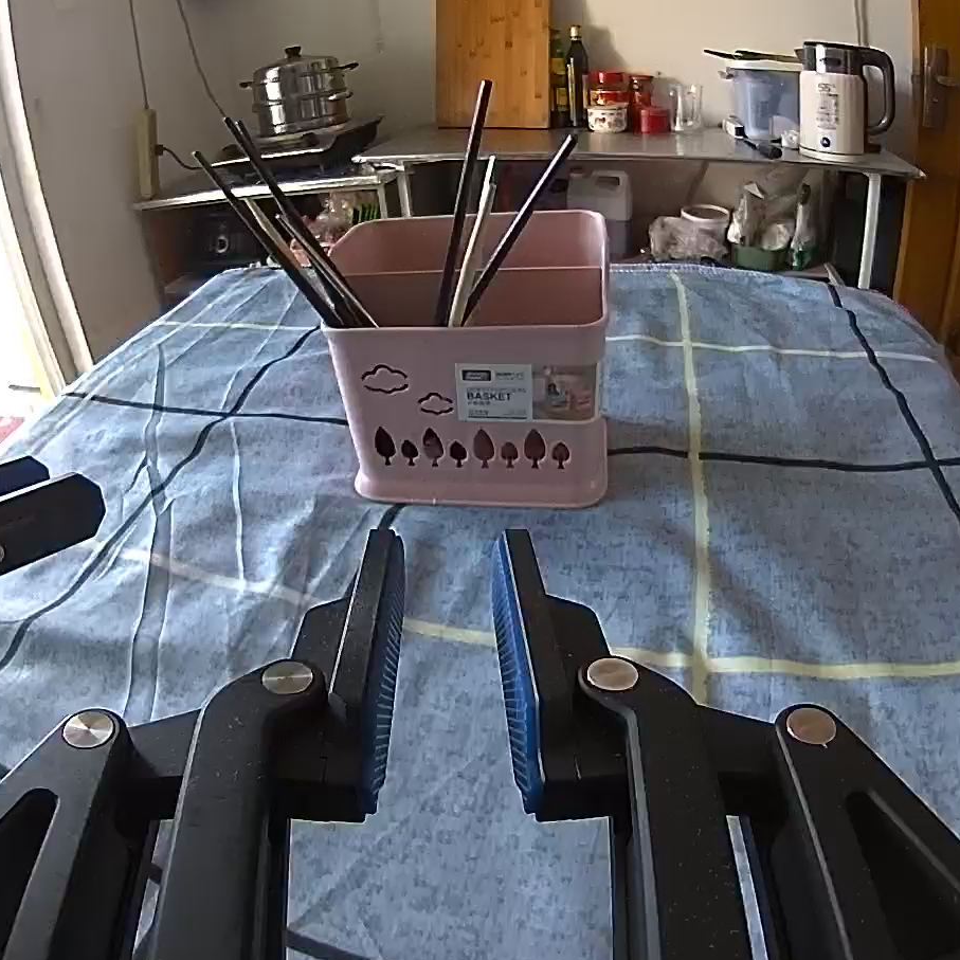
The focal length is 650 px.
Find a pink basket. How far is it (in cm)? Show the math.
Position in the image: (490, 415)
Opposite edges: (332, 356), (601, 359)
Size in the image = √((601 - 332)² + (359 - 356)²) = 269 px
True size ≈ 13.9 cm
Depth = focal length · true size / size in the image = 650 · 13.9 / 269 = 33.6 cm
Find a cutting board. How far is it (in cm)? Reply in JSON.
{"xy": [490, 14], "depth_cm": 148.6}
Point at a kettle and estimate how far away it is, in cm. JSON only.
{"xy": [831, 71], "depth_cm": 98.5}
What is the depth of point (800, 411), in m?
0.395
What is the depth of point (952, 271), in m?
1.143
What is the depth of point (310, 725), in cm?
7.4
